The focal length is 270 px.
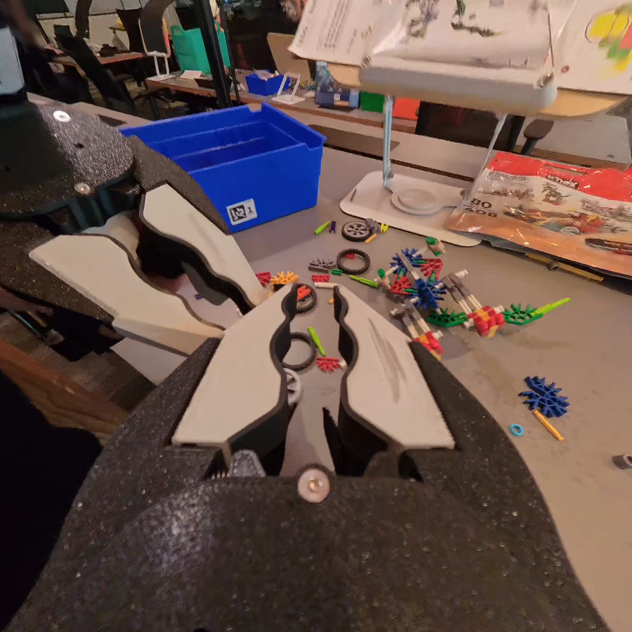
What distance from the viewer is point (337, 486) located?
51 millimetres

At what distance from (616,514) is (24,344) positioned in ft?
7.169

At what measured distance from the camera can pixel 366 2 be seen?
333mm

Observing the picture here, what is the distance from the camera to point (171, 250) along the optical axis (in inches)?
5.43

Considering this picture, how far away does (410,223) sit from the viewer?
1.360ft

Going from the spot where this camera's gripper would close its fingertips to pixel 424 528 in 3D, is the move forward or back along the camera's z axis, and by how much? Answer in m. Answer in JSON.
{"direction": "back", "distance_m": 0.107}

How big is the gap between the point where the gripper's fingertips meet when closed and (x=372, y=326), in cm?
5.7

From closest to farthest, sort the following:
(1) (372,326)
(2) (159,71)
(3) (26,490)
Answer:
(1) (372,326), (3) (26,490), (2) (159,71)

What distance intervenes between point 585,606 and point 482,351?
10.58 inches

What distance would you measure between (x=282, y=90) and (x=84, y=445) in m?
2.542

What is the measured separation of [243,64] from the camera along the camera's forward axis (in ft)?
9.745

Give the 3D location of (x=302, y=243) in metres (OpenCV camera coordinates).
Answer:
(-0.020, -0.108, 0.394)

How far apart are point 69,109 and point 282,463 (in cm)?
25.4

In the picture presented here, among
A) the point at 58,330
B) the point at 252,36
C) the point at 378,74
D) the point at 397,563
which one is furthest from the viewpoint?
the point at 252,36

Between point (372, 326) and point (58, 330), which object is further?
point (58, 330)

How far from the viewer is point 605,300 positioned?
1.028 feet

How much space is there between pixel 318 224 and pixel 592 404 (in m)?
0.381

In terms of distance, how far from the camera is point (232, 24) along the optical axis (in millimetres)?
3137

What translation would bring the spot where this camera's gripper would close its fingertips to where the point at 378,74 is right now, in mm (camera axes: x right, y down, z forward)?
(74, -277, 168)

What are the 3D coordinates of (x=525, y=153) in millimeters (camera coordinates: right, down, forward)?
(1008, -782, 1276)

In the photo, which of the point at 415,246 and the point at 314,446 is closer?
the point at 314,446

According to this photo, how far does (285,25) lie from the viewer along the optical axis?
2280mm

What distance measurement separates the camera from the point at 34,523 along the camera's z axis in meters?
0.143

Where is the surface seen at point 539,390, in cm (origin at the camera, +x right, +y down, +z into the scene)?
(20.5, 6.8, 24.4)

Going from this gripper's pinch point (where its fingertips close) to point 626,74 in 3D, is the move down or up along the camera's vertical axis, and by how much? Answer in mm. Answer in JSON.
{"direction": "up", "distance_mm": 206}

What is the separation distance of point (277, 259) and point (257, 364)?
30.6cm

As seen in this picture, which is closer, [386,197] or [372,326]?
[372,326]
